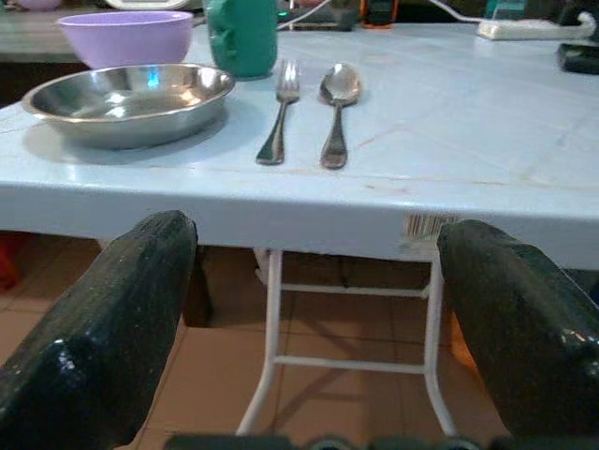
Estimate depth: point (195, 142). 0.274m from the camera.
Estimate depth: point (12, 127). 0.306m from the camera.
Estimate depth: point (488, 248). 0.080m from the camera.
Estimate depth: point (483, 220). 0.199m from the camera.
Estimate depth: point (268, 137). 0.280m from the camera.
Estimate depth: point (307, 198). 0.208m from the camera.
